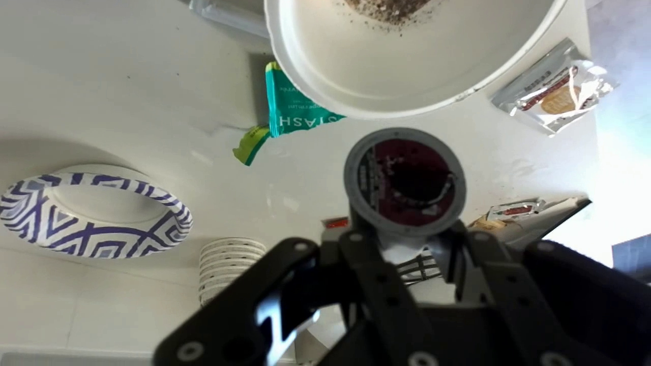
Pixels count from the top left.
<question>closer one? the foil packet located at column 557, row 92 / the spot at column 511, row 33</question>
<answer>The spot at column 511, row 33.</answer>
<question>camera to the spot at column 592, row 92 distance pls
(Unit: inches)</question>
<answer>Around 12.9 inches.</answer>
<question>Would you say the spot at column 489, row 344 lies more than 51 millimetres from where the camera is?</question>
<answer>Yes.</answer>
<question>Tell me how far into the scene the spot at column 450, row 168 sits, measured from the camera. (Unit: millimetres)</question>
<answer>Around 150 millimetres.</answer>
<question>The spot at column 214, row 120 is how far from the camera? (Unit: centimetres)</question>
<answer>Around 30.2 centimetres.</answer>
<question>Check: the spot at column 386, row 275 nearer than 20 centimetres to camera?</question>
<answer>Yes.</answer>
